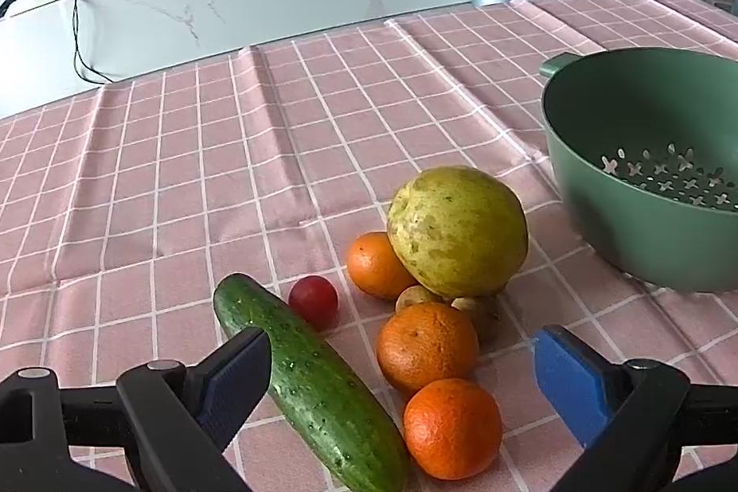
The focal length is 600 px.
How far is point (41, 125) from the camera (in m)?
0.558
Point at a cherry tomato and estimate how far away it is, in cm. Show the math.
Position in the image: (312, 298)
Opposite edges: (296, 281), (338, 322)
Size in the image = sqrt((338 - 296)^2 + (322 - 281)^2) = 59 px
True size ≈ 3.1 cm
Distance from the camera = focal length * true size / size in the image = 600 * 3.1 / 59 = 31.5 cm
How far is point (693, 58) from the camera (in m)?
0.381
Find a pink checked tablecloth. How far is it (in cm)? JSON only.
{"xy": [80, 206], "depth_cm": 42.4}
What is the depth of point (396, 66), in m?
0.579
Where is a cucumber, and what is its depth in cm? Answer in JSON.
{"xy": [310, 384], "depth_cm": 24.2}
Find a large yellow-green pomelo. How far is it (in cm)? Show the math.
Position in the image: (457, 232)
Opposite edges: (410, 182), (509, 280)
Size in the image = sqrt((509 - 410)^2 + (280 - 182)^2) = 139 px
True size ≈ 6.5 cm
Distance from the camera = focal length * true size / size in the image = 600 * 6.5 / 139 = 28.1 cm
